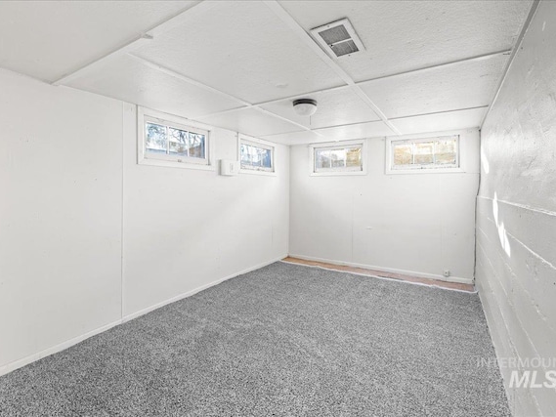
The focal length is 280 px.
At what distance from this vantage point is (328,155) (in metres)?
4.92

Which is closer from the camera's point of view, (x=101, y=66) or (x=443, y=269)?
(x=101, y=66)

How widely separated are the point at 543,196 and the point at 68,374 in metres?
2.93

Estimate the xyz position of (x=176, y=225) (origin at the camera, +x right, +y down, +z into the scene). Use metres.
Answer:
(-1.17, 0.19, 3.23)

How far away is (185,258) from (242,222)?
1.12m

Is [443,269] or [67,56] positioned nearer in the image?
[67,56]

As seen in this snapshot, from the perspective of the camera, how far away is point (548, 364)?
998 mm

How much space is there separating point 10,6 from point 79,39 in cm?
31

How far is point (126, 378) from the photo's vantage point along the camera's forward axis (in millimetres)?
1899

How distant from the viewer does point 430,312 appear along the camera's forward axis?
9.27 ft

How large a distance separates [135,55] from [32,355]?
2320 millimetres

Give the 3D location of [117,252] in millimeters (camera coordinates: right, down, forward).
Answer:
(-1524, 420, 2679)

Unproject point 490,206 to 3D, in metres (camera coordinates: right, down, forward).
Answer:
(1.89, -0.02, 2.41)

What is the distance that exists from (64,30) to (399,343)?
3.08 metres

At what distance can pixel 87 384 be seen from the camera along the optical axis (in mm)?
1852

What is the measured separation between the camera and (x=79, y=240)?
94.6 inches

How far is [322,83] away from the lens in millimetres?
2193

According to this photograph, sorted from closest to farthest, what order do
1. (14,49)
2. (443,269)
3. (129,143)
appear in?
1. (14,49)
2. (129,143)
3. (443,269)

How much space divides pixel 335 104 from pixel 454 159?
2.27 m

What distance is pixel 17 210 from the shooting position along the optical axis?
6.74 ft

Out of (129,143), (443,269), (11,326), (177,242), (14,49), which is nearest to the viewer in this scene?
(14,49)

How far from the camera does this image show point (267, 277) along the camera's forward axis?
13.2 ft

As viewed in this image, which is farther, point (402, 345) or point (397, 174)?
point (397, 174)
